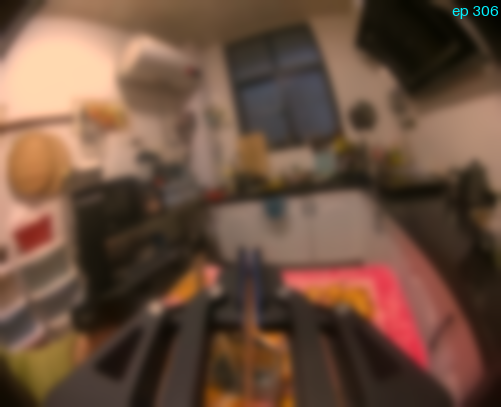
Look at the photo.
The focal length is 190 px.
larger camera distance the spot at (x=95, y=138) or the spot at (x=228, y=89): the spot at (x=228, y=89)
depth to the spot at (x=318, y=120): 1.79 meters
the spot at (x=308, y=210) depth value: 1.41 meters
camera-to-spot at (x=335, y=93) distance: 1.55 meters
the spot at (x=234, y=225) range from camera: 1.67 meters
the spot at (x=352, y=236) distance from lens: 1.32 meters
